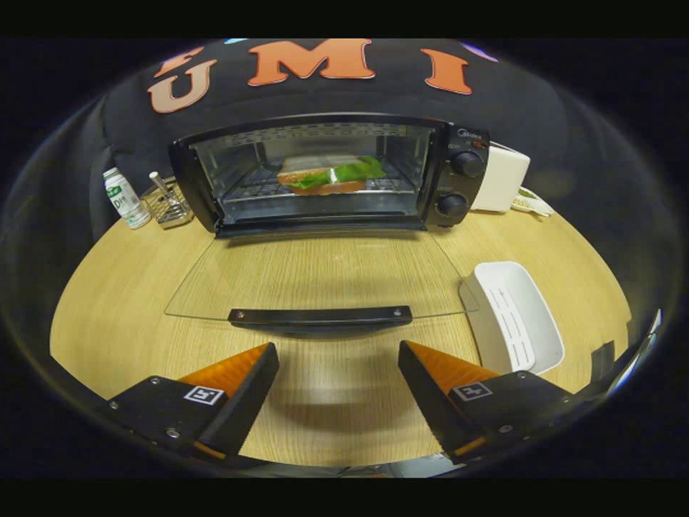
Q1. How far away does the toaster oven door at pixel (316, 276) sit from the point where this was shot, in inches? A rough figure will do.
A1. 11 in.

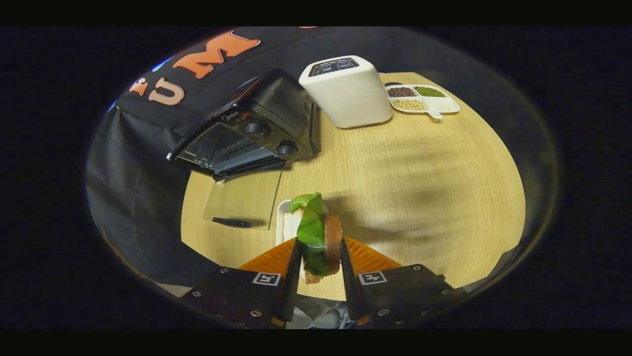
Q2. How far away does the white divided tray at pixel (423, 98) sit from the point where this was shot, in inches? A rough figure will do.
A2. 9 in.

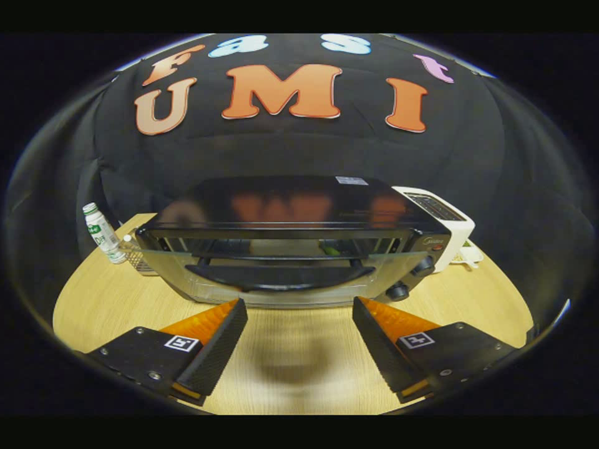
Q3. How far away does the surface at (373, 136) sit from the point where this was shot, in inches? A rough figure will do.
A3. 25 in.

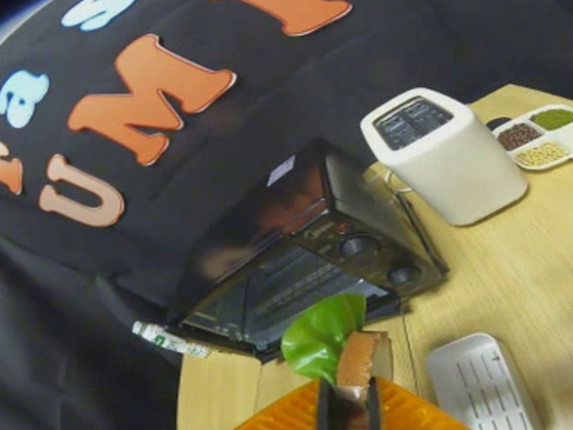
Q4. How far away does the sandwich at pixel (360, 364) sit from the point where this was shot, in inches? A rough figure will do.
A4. 5 in.

